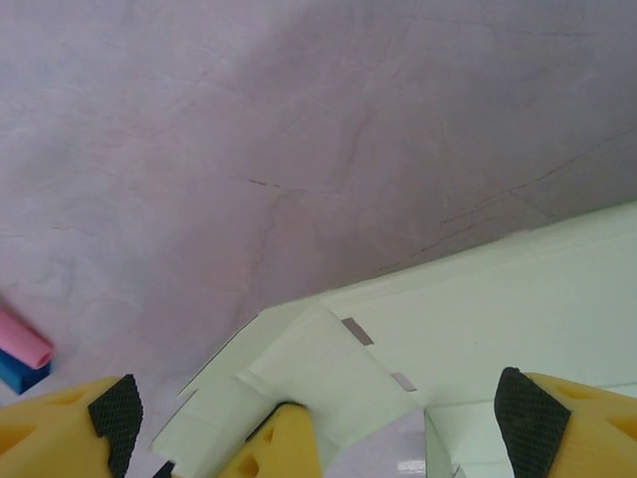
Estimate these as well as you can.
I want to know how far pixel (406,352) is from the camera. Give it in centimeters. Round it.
17 centimeters
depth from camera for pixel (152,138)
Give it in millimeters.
230 millimeters
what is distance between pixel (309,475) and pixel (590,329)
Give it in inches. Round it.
5 inches
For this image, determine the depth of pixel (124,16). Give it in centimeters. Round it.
21 centimeters
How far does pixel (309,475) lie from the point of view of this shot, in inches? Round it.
6 inches
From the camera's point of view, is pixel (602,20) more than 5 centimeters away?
yes
